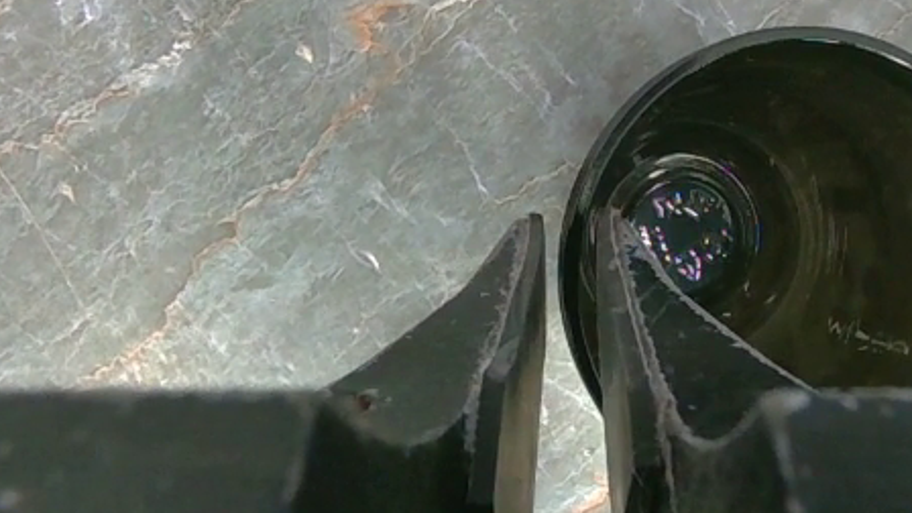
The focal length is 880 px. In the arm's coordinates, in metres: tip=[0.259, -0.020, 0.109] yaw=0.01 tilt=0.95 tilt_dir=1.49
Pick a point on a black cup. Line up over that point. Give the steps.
Black cup: pixel (803, 169)
Spot straight below the gripper: (530, 218)
Error right in the image ≈ 0.059 m
Error up in the image ≈ 0.012 m
Image right, in the arm's axes = (cos(yaw), sin(yaw)) = (cos(0.01), sin(0.01)) = (1.000, 0.010)
Image up, in the arm's axes = (-sin(yaw), cos(yaw)) = (-0.010, 1.000)
Move = error right × image right + error up × image up = 0.059 × (1.000, 0.010) + 0.012 × (-0.010, 1.000) = (0.059, 0.013) m
New position = tip + move = (0.259, -0.020) + (0.059, 0.013) = (0.318, -0.007) m
Length of the move = √(0.059² + 0.013²) = 0.060 m
Lined up to begin with (within 0.02 m)? 0.060 ≥ 0.02, so no
